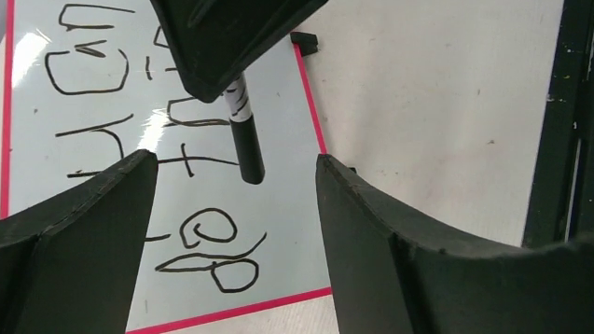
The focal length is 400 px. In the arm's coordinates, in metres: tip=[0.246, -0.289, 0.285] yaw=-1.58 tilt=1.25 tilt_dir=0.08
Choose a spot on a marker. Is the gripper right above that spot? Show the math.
Marker: at (236, 93)
Going straight down, the gripper lands at: (319, 224)
Offset right in the picture ~ -0.001 m
Offset up in the picture ~ 0.030 m
Picture right, in the arm's axes = (cos(yaw), sin(yaw)) = (cos(-1.58), sin(-1.58)) = (-0.009, -1.000)
Picture up, in the arm's axes = (-sin(yaw), cos(yaw)) = (1.000, -0.009)
Move = offset right * picture right + offset up * picture up = -0.001 * (-0.009, -1.000) + 0.030 * (1.000, -0.009) = (0.030, 0.001) m
Target = tip + move = (0.246, -0.289) + (0.030, 0.001) = (0.276, -0.288) m
Length of the move = sqrt(0.030**2 + 0.001**2) = 0.030 m
Lined up (within 0.02 m)? 0.030 >= 0.02, so no
